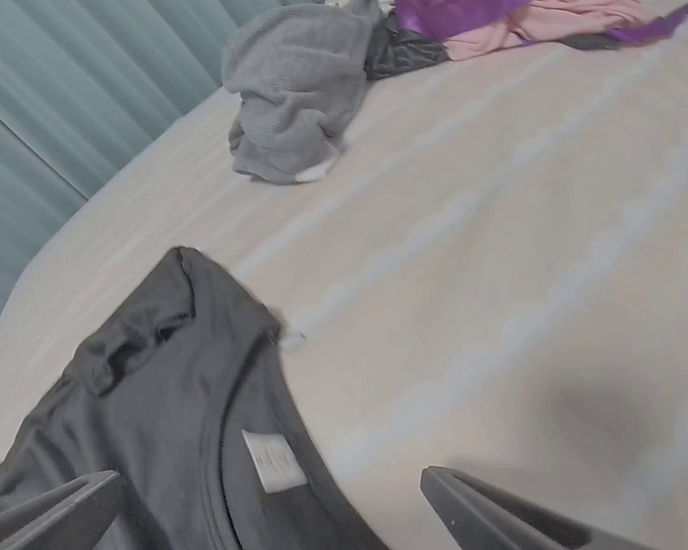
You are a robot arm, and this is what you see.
Looking at this photo, what's the depth of the spot at pixel 197,423? In centimeters, please. Answer: roughly 15.5 cm
how far between the spot at pixel 222,29 and the spot at pixel 504,449
In centimeters, please. Answer: roughly 152.1 cm
depth check: the spot at pixel 222,29 vs the spot at pixel 305,488, which is farther Answer: the spot at pixel 222,29
Depth to the spot at pixel 483,391, please. In centimeters, please. Answer: roughly 12.2 cm
What's the distance from my viewpoint to the spot at pixel 56,85? In centimeters, please. Answer: roughly 89.5 cm
Along the viewing direction, how far away is the spot at pixel 350,488? In centimeters, please. Answer: roughly 11.3 cm
How far is the spot at pixel 504,449 from me, looking through this camera? In centimeters, please. Answer: roughly 10.6 cm
